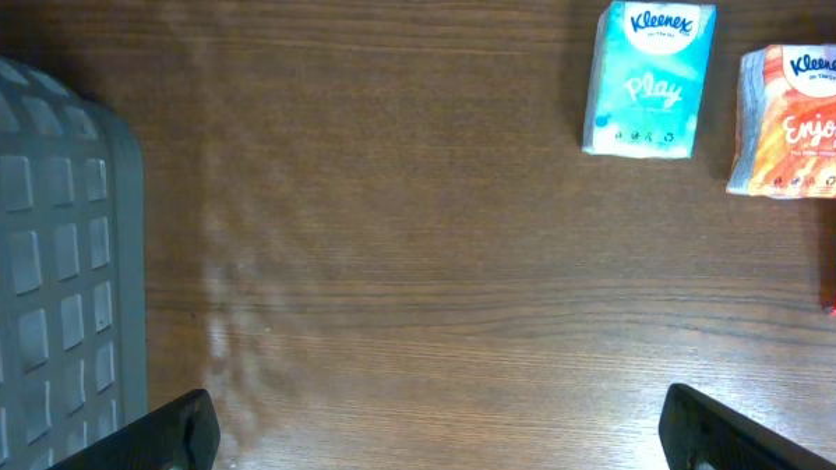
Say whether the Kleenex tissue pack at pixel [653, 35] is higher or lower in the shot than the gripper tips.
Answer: higher
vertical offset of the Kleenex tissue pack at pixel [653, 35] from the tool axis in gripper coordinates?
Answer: up: 7.1 centimetres
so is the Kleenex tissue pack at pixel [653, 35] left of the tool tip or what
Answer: no
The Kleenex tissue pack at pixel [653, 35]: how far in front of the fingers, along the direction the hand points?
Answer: 18.0 centimetres
